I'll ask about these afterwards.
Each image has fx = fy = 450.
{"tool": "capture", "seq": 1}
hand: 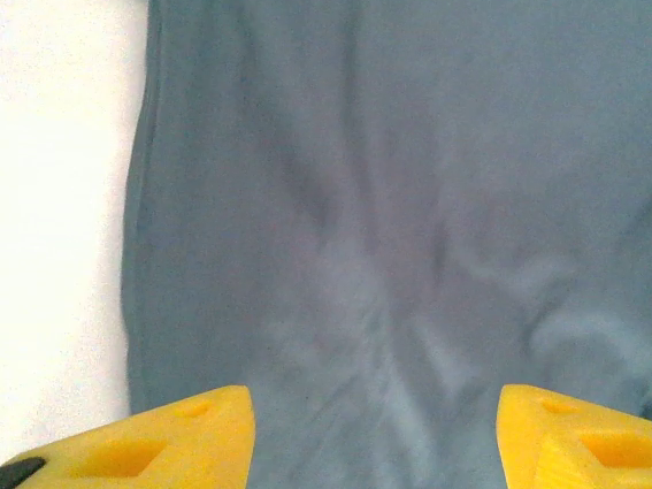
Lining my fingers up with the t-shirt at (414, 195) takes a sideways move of 2.4 cm to the right.
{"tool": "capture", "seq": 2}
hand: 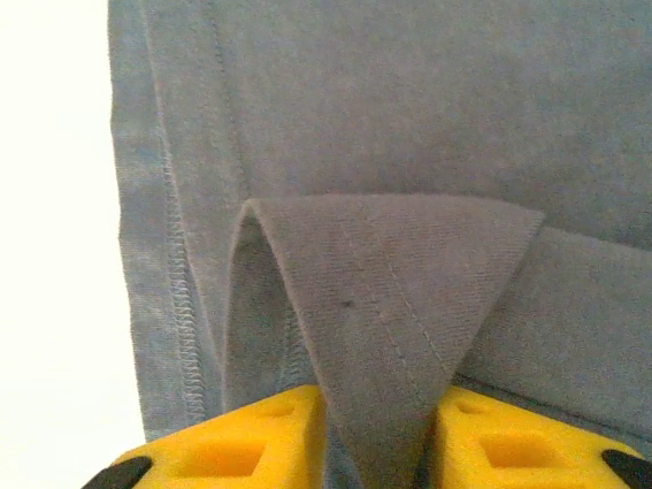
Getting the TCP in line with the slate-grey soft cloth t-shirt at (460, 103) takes 2.3 cm to the right and 5.3 cm up.
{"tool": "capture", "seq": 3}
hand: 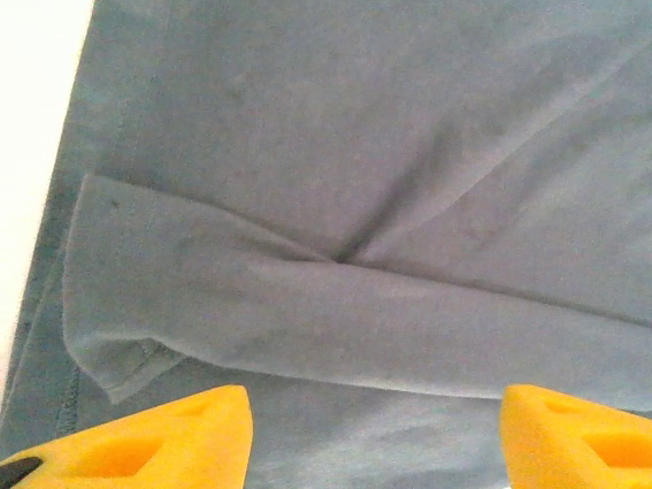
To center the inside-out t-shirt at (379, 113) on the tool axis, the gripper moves 0.2 cm to the right and 3.6 cm up.
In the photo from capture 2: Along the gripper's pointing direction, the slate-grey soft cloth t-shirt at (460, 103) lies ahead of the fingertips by 5.6 cm.
